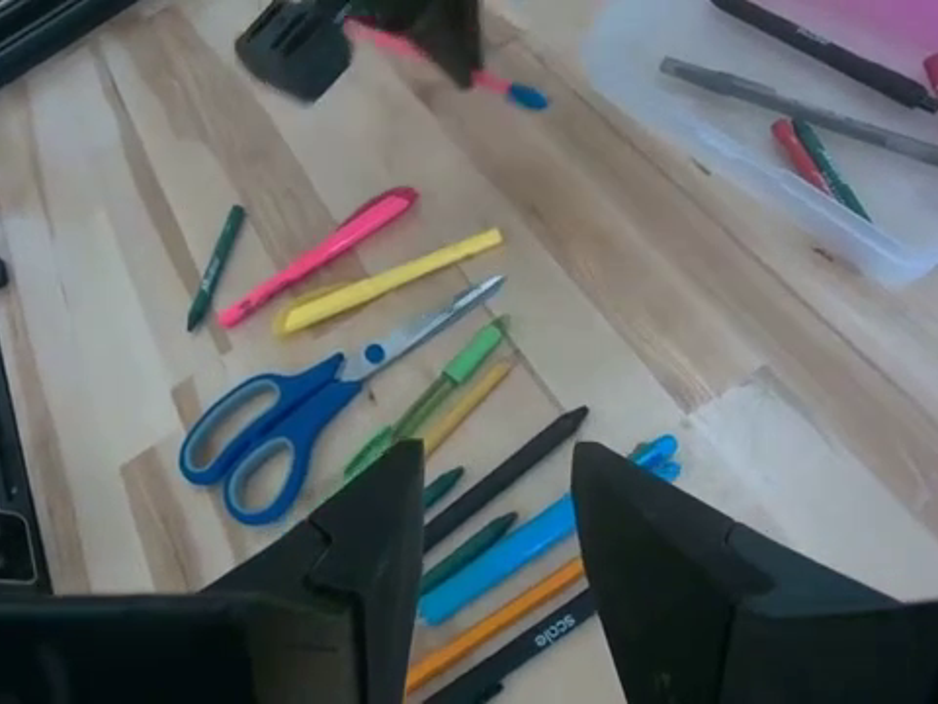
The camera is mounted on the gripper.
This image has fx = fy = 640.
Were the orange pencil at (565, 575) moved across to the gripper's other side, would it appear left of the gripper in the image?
Yes.
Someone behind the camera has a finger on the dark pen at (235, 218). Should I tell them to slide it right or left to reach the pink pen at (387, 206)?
Right.
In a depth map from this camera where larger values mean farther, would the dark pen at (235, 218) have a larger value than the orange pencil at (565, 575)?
Yes.
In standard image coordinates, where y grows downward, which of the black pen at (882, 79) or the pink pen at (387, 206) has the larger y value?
The pink pen.
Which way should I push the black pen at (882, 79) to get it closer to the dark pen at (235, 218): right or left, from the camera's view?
Left.
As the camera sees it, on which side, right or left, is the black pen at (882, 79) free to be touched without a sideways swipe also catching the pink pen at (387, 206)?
Right.
